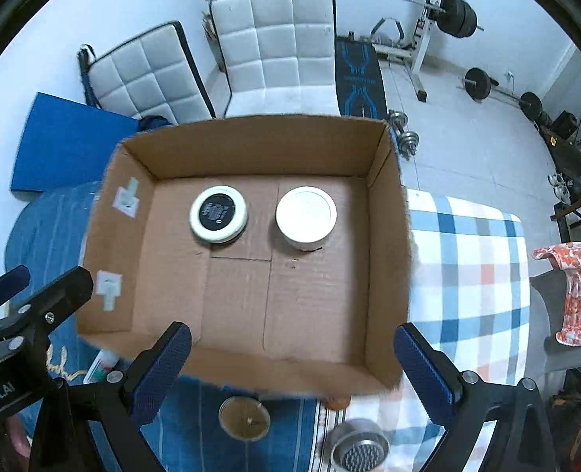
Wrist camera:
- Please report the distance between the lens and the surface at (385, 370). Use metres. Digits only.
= 0.176
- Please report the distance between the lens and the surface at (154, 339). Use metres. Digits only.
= 0.255
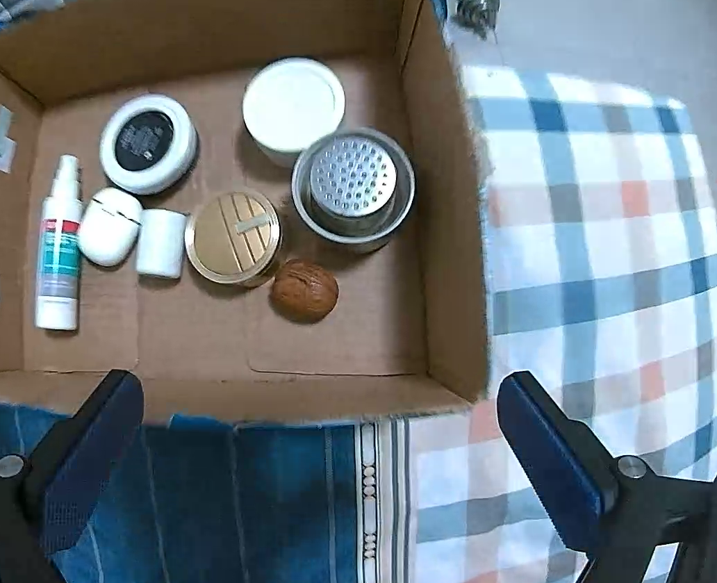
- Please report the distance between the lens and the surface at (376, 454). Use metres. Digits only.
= 0.274
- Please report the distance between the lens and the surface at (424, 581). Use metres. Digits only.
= 0.266
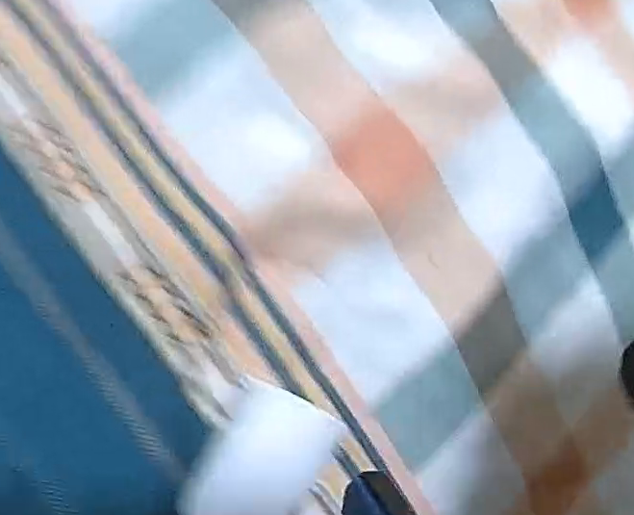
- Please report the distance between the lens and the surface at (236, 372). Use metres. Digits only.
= 0.164
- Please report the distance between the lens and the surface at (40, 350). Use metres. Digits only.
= 0.146
